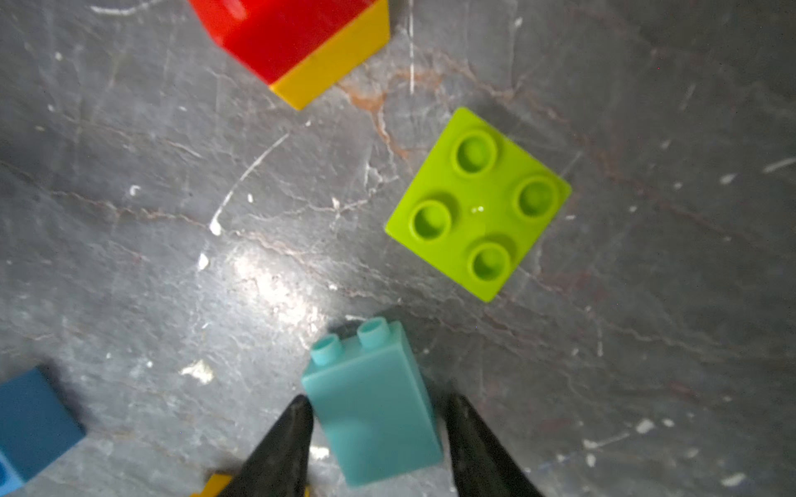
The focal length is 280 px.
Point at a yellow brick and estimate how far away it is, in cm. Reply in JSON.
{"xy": [363, 37], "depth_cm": 6.7}
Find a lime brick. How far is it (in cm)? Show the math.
Location: (482, 201)
Endpoints: (421, 167), (532, 245)
Apparent size = √((532 - 421)² + (245 - 167)²) = 136 px
Physical size ≈ 3.1 cm
Distance from the camera = focal length × physical size / apparent size = 280 × 3.1 / 136 = 6.4 cm
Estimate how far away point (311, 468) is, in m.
0.104
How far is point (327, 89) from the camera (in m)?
0.080
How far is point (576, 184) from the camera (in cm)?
8.0
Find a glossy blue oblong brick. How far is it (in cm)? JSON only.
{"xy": [360, 378], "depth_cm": 7.9}
